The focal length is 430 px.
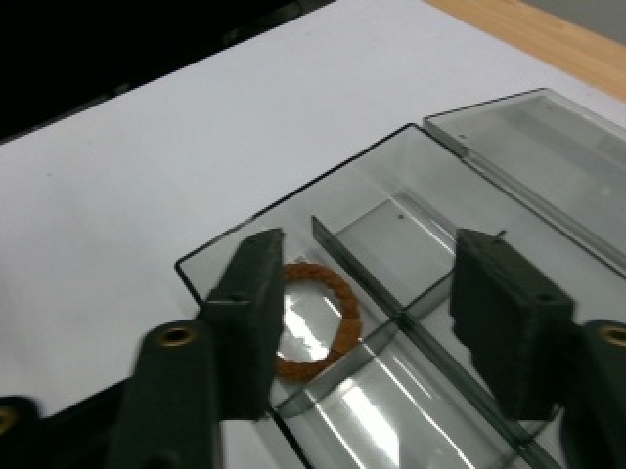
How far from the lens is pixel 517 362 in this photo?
72 mm

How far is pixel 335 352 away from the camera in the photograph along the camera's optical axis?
0.173m

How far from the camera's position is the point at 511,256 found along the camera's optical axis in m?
0.085

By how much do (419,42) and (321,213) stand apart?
19.3 cm

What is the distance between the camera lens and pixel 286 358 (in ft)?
0.577

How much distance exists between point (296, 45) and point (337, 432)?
0.274 m

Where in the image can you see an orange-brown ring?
(315, 319)

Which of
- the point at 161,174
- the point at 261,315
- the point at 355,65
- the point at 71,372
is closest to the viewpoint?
the point at 261,315

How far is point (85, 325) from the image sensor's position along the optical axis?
20.0 cm

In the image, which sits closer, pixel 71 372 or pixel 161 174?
pixel 71 372

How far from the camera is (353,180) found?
7.64 inches

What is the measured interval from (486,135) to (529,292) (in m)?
0.200

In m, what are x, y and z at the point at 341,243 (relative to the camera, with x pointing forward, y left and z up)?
(0.199, -0.014, -0.004)

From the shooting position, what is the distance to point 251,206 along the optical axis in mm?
234

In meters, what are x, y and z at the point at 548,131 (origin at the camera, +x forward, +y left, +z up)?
(0.245, -0.140, 0.061)

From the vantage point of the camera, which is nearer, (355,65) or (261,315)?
(261,315)

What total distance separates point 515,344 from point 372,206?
0.499ft

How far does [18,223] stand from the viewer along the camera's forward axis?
0.793 ft
